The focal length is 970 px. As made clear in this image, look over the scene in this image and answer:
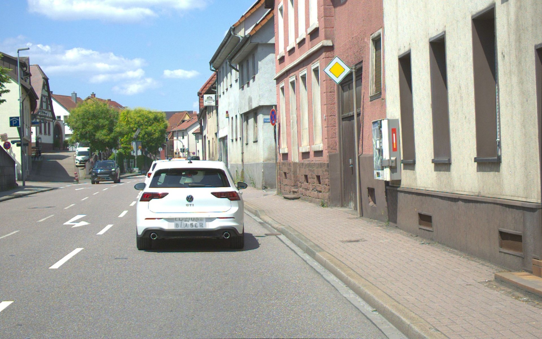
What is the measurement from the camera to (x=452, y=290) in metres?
9.79

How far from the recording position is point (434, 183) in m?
14.1

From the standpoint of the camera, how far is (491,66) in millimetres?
11470

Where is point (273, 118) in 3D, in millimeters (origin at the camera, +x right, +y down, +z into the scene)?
(165, -1872, 38407)

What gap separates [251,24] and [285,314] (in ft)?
121

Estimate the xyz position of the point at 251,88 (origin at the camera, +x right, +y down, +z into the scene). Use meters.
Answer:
(-0.80, -3.50, 43.92)

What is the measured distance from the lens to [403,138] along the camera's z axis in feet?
52.9

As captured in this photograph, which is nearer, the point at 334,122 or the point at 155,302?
the point at 155,302

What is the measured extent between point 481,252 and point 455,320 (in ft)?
11.9

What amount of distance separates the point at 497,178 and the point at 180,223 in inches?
213

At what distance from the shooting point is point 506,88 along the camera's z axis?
10571 millimetres

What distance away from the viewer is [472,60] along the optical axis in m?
11.8

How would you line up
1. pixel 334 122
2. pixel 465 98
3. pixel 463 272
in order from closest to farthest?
1. pixel 463 272
2. pixel 465 98
3. pixel 334 122

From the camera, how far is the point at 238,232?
586 inches

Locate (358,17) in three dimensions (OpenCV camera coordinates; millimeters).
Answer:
(2012, -3328, 21755)

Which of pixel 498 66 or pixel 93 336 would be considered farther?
pixel 498 66

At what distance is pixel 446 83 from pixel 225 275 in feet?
13.6

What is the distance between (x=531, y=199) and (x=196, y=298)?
3.66m

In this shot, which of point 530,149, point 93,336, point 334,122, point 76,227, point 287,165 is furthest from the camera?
point 287,165

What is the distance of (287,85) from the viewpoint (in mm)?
33056

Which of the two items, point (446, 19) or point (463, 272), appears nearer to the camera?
point (463, 272)

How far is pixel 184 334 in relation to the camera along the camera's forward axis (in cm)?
832

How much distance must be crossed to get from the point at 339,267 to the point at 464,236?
64.9 inches
